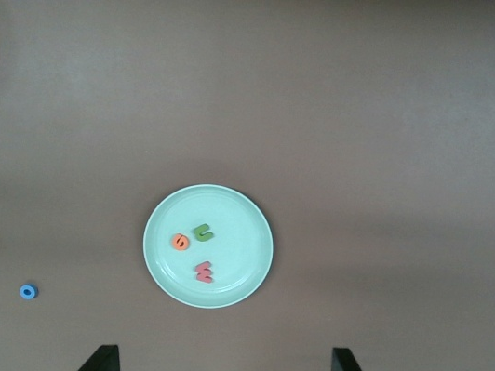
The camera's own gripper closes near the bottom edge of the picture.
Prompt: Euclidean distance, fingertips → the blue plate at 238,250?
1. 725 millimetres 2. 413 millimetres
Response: 2

